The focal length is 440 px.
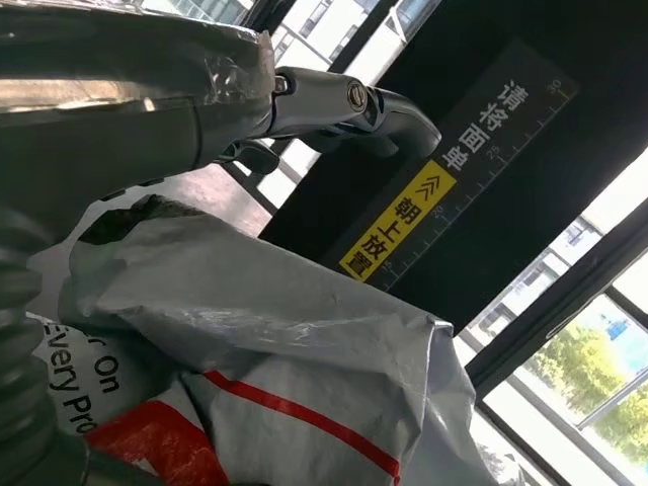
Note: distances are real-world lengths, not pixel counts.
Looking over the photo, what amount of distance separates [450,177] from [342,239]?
71mm

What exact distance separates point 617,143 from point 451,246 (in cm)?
9.6

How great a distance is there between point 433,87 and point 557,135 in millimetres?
69

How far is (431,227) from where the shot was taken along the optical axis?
245mm

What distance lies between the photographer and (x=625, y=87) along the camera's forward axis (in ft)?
0.685

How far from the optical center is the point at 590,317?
1.646m

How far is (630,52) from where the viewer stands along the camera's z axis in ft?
0.679

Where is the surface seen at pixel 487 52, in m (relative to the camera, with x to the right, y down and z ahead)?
(0.087, -0.102, 0.228)

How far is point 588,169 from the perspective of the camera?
218mm

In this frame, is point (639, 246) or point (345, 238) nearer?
point (345, 238)

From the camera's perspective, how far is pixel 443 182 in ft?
0.791

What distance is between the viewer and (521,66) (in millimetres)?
223

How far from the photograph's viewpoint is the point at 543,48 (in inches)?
8.63

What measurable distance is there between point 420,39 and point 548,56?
67 millimetres

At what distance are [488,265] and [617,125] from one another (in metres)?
0.093

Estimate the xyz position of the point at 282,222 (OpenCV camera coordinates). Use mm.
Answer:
(-26, -13, 275)

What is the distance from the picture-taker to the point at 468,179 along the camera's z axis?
23.7 cm

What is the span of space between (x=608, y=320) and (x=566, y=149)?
1727 mm

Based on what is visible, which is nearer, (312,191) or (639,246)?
(312,191)

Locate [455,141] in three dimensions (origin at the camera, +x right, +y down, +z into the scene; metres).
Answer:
(0.072, -0.056, 0.237)
